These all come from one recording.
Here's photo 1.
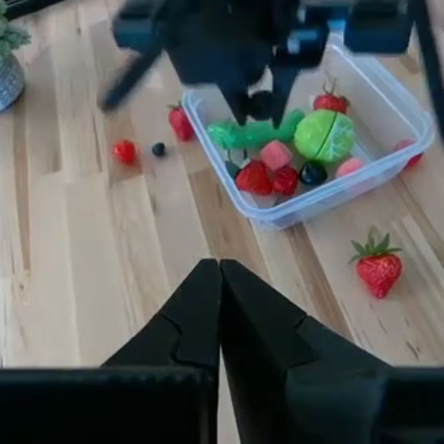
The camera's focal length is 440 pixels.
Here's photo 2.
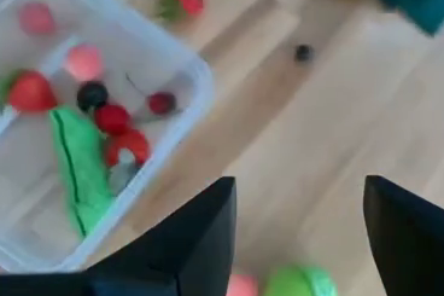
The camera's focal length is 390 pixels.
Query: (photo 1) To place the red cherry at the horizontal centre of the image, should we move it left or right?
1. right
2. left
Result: 1
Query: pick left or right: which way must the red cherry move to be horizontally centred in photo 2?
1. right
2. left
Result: 1
